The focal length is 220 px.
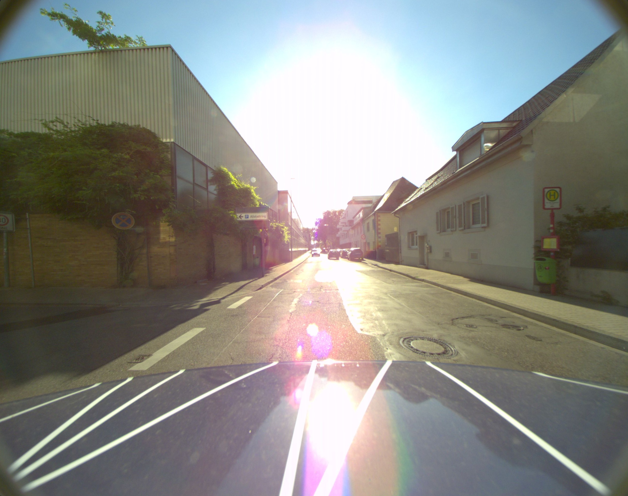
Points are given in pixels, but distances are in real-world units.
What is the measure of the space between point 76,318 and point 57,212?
492cm

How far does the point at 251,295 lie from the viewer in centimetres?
837

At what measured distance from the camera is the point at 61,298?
7.37m

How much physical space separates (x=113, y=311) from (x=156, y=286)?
1.92 metres

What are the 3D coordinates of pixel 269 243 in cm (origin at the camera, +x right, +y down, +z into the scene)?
(-392, -59, 1895)

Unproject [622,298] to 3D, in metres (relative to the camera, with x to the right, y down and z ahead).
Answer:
(6.86, 1.06, 4.93)

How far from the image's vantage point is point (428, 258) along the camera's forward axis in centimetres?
1382

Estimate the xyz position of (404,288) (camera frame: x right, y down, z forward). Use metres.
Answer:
(3.48, 1.49, 8.59)

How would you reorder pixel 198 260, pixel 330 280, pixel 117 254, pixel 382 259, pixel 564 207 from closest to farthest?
pixel 564 207 → pixel 117 254 → pixel 198 260 → pixel 330 280 → pixel 382 259

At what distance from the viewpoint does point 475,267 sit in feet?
30.7

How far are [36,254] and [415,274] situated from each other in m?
16.7

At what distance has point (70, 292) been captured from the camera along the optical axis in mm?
8231

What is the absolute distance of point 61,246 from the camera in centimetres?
841

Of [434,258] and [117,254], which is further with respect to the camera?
[434,258]

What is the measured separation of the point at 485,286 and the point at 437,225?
5.10m

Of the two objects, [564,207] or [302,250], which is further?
[302,250]

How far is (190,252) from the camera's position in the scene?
910cm

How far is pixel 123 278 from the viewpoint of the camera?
8.09 metres

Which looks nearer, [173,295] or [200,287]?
[173,295]

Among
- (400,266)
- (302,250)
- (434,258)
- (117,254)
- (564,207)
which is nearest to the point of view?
(564,207)

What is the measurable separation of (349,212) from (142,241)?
2128 inches

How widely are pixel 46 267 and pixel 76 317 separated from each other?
5129mm

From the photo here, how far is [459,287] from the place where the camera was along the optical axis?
26.8 feet
